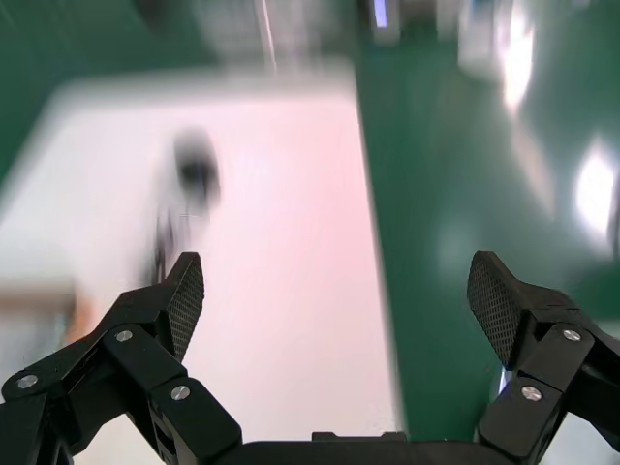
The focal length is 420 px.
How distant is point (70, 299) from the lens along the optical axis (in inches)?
15.53

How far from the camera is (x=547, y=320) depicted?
0.363 ft

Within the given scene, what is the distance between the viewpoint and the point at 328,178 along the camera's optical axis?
0.407m

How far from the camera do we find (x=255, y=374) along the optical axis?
0.362 metres

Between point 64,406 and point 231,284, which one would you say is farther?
point 231,284

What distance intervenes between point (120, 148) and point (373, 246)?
27.8 cm

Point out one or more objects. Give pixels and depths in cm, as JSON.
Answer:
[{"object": "blurred dark blob", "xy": [193, 174], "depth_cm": 42.1}]

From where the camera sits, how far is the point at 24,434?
7.8 centimetres

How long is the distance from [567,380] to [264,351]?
0.996 ft

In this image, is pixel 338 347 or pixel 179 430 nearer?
pixel 179 430

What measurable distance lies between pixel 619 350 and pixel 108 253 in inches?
15.99

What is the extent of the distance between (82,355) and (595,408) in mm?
125

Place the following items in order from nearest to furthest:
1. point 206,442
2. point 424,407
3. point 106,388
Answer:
point 206,442 < point 106,388 < point 424,407

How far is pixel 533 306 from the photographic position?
0.117 metres

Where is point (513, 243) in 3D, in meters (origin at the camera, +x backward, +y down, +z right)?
(-0.374, 0.010, 0.182)

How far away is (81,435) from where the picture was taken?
0.100 meters

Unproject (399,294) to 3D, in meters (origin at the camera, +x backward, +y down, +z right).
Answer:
(-0.371, 0.055, 0.079)

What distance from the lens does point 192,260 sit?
147 mm
